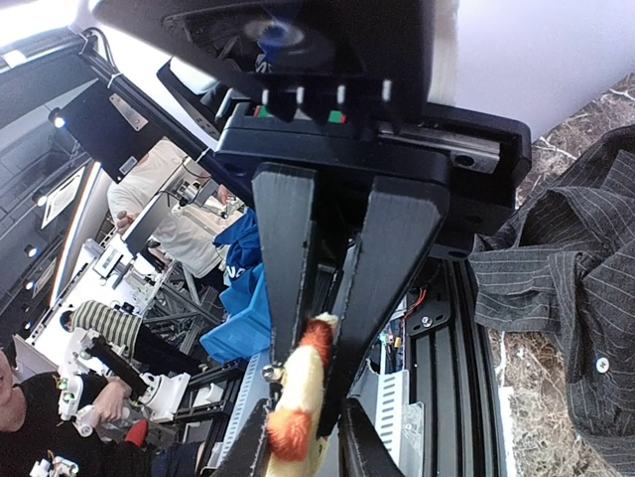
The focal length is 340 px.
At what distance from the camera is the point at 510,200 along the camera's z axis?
9.5 cm

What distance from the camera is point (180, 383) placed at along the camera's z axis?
85.0 centimetres

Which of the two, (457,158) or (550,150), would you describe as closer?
(457,158)

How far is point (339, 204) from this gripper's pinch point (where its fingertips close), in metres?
0.065

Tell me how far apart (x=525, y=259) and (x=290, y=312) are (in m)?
0.285

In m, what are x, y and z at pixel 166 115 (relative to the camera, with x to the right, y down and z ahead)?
(-0.288, -0.249, 0.617)

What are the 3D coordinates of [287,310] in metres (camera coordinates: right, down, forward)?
(-0.006, 0.020, 0.093)

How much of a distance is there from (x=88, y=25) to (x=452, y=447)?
90.8cm

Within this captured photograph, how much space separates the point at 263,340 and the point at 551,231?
570 millimetres

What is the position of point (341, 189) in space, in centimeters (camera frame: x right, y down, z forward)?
(1.0, -1.5, 9.9)

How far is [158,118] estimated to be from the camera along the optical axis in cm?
61.0

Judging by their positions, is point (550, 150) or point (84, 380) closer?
point (550, 150)

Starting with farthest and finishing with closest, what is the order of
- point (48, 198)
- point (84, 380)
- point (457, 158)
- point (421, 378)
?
point (48, 198)
point (84, 380)
point (421, 378)
point (457, 158)

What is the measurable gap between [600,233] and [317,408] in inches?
11.36

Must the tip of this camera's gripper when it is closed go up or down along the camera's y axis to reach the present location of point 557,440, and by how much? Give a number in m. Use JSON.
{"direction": "down", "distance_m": 0.122}

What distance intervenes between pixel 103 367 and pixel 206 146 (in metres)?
0.675

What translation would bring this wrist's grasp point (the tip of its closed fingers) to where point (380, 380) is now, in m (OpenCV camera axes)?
(0.096, 0.136, 0.328)

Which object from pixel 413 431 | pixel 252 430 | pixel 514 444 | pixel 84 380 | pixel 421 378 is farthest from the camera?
pixel 84 380

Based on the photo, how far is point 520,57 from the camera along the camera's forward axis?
1.361 feet

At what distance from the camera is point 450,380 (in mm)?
338

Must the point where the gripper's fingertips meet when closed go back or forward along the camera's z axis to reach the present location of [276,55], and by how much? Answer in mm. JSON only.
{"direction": "back", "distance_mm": 52}

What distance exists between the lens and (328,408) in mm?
91

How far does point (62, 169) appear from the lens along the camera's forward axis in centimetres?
381.8

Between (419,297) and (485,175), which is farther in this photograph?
(419,297)

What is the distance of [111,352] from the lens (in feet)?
2.585

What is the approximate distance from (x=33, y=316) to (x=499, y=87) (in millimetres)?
5391

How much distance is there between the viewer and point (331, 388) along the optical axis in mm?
90
